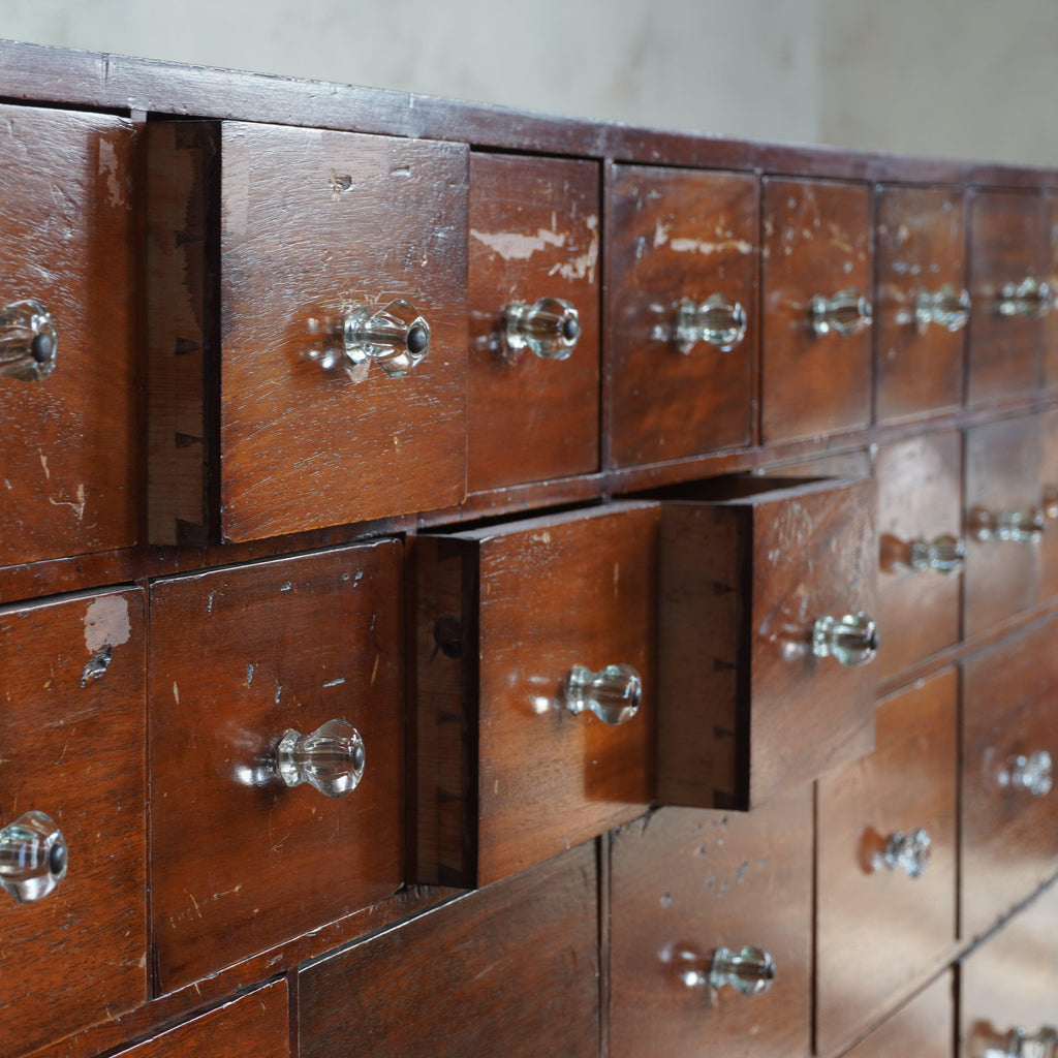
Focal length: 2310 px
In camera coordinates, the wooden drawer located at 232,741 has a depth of 795 mm.
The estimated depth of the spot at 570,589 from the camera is 899 mm.
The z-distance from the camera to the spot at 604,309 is 959 mm.
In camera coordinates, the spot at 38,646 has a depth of 726 mm.
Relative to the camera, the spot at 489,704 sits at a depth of 855 mm.
